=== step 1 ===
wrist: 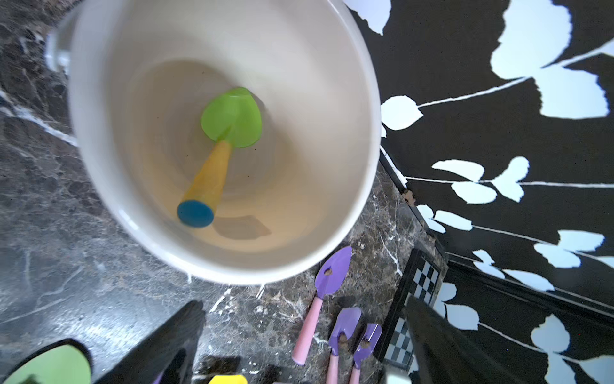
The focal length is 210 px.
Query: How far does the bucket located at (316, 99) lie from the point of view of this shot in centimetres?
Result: 22.5 cm
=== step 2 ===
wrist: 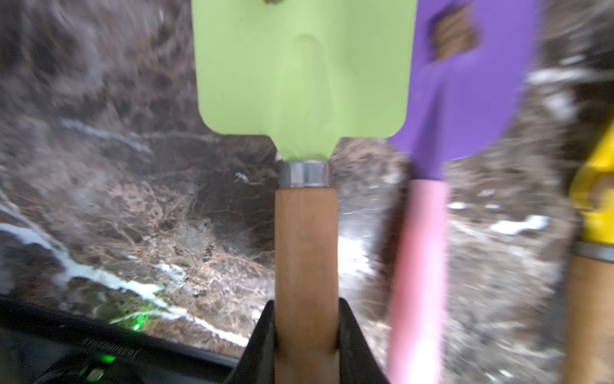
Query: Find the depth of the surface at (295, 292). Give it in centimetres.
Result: 6.9 cm
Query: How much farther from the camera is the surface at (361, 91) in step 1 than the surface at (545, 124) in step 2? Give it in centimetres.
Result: 7.3 cm
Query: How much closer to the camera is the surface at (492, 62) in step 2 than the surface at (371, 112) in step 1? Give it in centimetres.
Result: 9.1 cm
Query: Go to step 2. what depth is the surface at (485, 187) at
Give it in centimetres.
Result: 12.7 cm
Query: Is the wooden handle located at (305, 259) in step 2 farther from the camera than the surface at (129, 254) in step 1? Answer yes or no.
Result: no
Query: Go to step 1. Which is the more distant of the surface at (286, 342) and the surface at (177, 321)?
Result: the surface at (286, 342)
